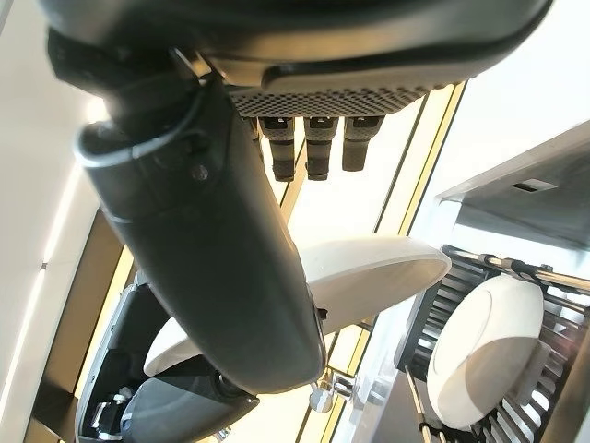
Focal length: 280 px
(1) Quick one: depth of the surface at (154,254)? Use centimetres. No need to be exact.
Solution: 6
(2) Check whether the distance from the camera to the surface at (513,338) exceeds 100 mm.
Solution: Yes.
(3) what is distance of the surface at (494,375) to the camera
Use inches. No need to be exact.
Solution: 10
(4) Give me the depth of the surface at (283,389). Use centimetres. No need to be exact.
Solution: 10
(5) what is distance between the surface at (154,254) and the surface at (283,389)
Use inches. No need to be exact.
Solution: 3
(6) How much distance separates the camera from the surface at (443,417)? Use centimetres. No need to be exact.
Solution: 29
